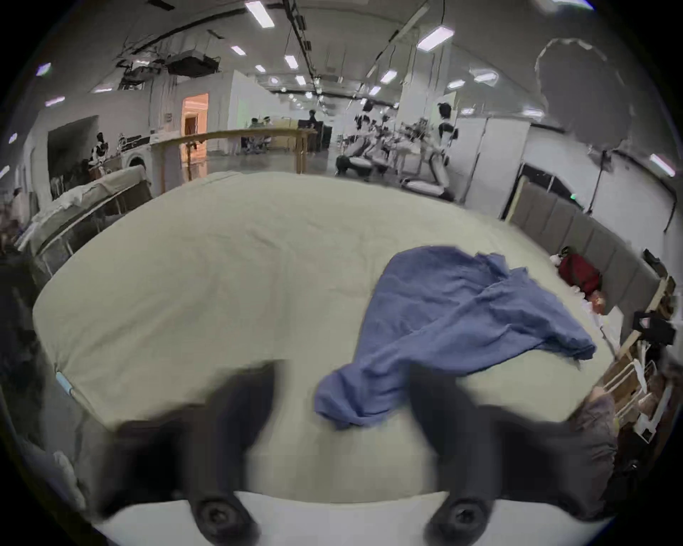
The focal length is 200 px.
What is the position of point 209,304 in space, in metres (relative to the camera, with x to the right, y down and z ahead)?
(-0.177, 0.041, 0.232)

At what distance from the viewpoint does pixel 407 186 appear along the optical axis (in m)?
2.408

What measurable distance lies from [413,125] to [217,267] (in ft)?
8.364

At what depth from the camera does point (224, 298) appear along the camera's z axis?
0.807ft

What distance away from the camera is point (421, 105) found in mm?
4013

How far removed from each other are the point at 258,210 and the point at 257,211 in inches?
0.47

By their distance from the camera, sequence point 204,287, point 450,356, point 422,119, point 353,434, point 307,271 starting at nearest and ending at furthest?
point 353,434 → point 450,356 → point 204,287 → point 307,271 → point 422,119

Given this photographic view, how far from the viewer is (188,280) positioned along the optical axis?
259 millimetres

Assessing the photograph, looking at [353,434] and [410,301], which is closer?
[353,434]

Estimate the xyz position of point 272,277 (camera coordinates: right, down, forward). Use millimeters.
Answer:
(-105, 6, 297)

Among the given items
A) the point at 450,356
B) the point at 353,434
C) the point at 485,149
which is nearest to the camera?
the point at 353,434

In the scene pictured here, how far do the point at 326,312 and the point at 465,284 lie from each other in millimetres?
276

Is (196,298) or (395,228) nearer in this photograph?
(196,298)

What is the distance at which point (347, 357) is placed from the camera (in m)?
0.208

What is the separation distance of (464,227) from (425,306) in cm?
60.5

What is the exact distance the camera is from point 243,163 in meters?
4.130

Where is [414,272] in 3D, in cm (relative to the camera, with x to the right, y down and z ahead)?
(13.3, -0.2, 35.4)

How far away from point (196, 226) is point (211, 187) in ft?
1.386

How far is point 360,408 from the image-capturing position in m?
0.156

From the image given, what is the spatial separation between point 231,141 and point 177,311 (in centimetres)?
718.6

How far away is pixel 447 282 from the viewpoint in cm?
34.8

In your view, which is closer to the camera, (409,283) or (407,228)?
(409,283)

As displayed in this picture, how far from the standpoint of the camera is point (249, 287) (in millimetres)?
271
